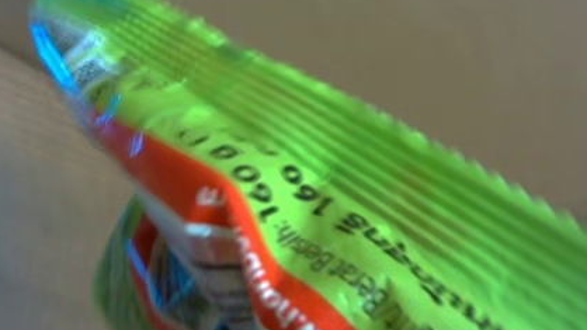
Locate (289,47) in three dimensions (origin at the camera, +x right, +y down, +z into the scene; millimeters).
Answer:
(-3, -91, 345)

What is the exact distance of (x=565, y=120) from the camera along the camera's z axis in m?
0.428

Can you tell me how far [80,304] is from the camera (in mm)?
326

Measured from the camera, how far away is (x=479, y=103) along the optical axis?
40.7 centimetres

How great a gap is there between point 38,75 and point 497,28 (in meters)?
0.355

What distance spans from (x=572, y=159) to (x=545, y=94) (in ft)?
0.433

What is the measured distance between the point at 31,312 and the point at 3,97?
0.153 metres

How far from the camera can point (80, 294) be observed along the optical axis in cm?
32.8

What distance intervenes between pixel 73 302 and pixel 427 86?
321 mm

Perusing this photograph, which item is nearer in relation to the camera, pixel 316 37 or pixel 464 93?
pixel 316 37

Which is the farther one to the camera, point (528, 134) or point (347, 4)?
point (528, 134)

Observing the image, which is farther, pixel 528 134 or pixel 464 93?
pixel 528 134

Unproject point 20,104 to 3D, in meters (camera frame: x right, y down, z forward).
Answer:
(-0.205, -0.045, 0.333)

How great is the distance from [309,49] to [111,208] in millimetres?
202

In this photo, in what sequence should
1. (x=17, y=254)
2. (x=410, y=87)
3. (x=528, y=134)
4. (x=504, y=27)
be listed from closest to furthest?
(x=17, y=254) → (x=504, y=27) → (x=410, y=87) → (x=528, y=134)

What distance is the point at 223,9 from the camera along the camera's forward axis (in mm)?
311

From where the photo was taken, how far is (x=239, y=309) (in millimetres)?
76

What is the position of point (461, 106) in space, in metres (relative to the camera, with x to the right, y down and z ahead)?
(0.151, -0.053, 0.410)

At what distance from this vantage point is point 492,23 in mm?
328

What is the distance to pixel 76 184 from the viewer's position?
1.146 feet

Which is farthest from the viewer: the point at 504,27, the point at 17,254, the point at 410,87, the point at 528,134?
the point at 528,134

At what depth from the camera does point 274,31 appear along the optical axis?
33.0 centimetres

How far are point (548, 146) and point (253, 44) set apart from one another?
0.325m
